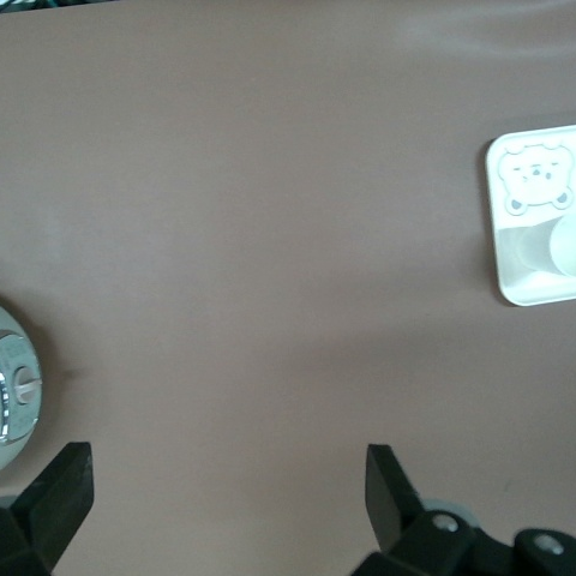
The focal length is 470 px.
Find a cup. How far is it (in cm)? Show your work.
Position in the image: (573, 245)
Opposite edges: (566, 215), (566, 275)
Size in pixels = 275 - 215 = 60 px
True size ≈ 6.8 cm
Depth = focal length × true size / size in pixels = 470 × 6.8 / 60 = 53.3 cm
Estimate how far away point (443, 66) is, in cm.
59.1
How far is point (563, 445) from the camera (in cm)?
62.2
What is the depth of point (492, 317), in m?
0.609
